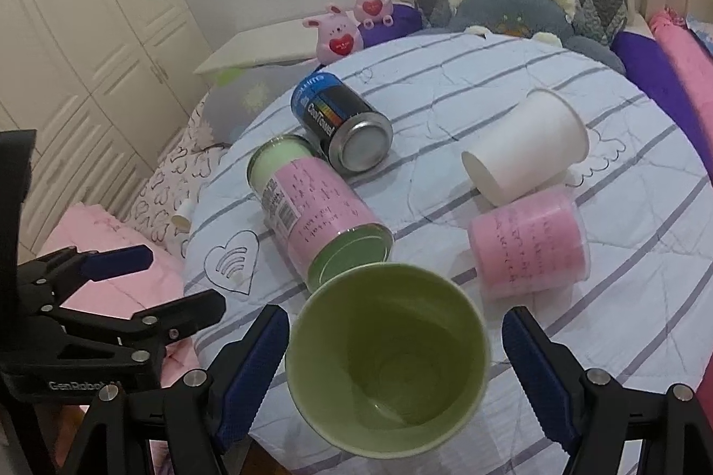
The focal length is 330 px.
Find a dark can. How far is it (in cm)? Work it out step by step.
Pixel: (356, 136)
Edge pixels: (319, 143), (363, 98)
Apparent span = √((363 - 319)² + (143 - 98)²) = 63 px
Real span ≈ 5.6 cm
Depth = focal length × real span / apparent span = 330 × 5.6 / 63 = 29.3 cm
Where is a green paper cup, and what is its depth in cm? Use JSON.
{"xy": [389, 348], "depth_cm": 14.2}
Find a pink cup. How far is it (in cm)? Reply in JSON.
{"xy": [529, 245], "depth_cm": 17.8}
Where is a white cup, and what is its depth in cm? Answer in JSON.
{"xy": [541, 136], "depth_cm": 21.7}
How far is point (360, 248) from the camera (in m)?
0.21
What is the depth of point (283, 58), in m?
1.10
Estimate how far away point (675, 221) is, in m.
0.21
